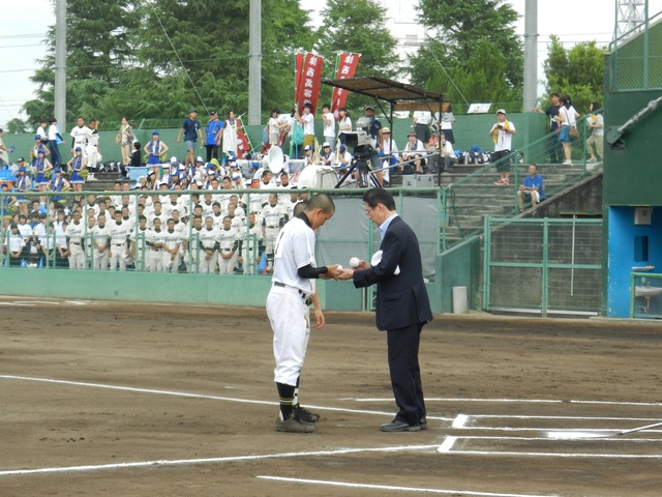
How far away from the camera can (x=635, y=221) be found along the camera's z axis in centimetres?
2686

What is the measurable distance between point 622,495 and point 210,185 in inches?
1002

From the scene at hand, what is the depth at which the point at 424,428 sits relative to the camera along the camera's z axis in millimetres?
11461

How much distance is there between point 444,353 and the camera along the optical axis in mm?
19016

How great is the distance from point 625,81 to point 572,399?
1418 cm

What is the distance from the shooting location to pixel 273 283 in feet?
38.0

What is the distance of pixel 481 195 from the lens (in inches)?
1155

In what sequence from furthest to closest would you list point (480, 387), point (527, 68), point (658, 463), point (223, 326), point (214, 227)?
point (527, 68), point (214, 227), point (223, 326), point (480, 387), point (658, 463)

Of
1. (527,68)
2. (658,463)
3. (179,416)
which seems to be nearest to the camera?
(658,463)

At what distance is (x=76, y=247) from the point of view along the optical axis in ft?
108

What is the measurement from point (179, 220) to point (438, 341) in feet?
36.5

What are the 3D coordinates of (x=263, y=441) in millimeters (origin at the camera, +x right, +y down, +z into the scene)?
(-575, 1637, 10758)

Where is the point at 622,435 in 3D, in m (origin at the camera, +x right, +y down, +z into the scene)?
(2.56, 1.64, 11.15)

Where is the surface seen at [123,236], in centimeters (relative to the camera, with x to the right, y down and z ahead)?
(-522, -30, 3189)

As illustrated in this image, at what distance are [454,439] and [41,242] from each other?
80.8 feet

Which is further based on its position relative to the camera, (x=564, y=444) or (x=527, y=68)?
(x=527, y=68)

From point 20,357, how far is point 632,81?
14643mm

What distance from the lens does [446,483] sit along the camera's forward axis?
8.86 metres

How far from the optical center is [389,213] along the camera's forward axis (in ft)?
38.4

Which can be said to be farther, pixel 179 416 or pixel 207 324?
pixel 207 324

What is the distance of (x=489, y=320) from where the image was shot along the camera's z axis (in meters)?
26.1

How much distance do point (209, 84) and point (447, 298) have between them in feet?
173

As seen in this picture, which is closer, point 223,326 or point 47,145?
point 223,326
